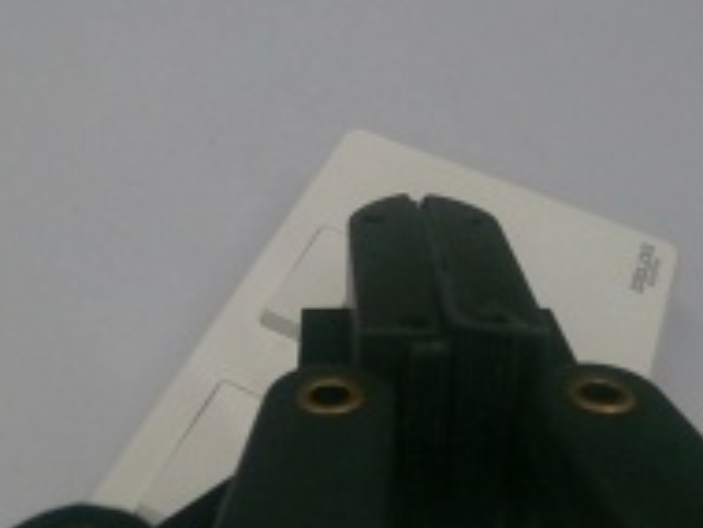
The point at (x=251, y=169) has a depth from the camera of 9.0 inches.
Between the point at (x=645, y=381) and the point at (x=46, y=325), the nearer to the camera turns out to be the point at (x=645, y=381).
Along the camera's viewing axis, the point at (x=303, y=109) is 9.7 inches out.
